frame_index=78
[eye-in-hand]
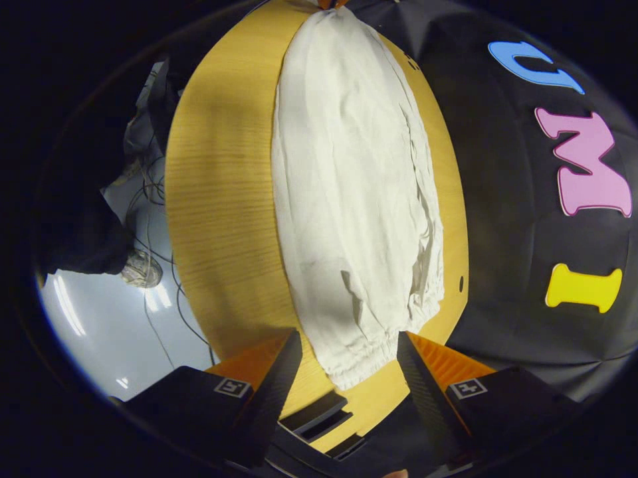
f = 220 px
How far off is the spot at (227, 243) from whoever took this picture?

4.8 inches

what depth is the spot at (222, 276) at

4.6 inches

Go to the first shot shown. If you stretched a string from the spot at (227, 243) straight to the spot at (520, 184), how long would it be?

32.3 inches

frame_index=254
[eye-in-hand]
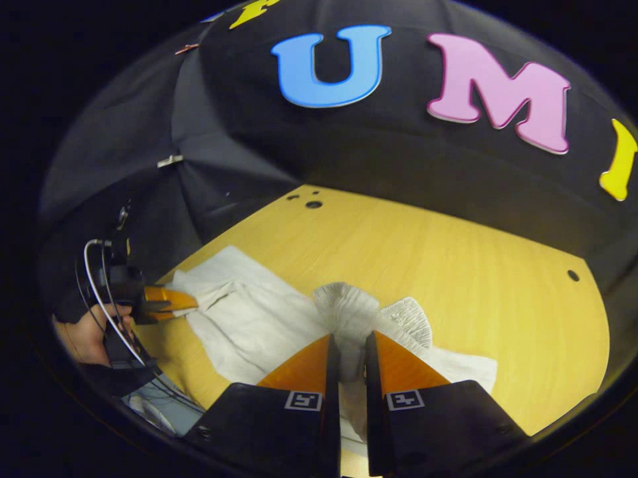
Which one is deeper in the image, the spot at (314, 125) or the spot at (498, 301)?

the spot at (314, 125)

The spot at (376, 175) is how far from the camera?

22.1 inches

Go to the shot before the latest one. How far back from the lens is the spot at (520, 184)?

17.7 inches

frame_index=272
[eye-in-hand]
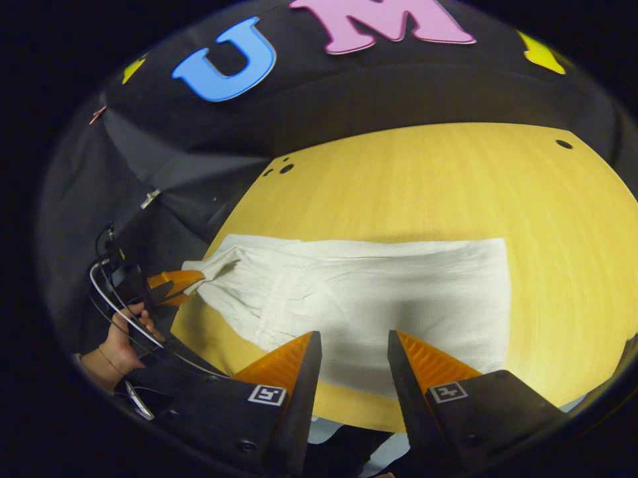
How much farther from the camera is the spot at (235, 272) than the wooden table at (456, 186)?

3.8 inches

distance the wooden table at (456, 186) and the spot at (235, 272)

18.0 inches

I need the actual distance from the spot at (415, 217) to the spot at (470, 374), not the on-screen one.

11.3 inches

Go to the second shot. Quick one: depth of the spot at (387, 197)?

24.0 inches

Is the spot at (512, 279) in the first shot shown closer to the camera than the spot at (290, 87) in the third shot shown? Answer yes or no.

no

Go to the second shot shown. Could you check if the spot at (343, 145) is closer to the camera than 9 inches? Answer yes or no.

no

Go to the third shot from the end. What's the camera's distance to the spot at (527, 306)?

19.7 inches

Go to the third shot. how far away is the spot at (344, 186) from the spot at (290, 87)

14.3 inches

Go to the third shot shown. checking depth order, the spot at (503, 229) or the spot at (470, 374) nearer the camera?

the spot at (470, 374)

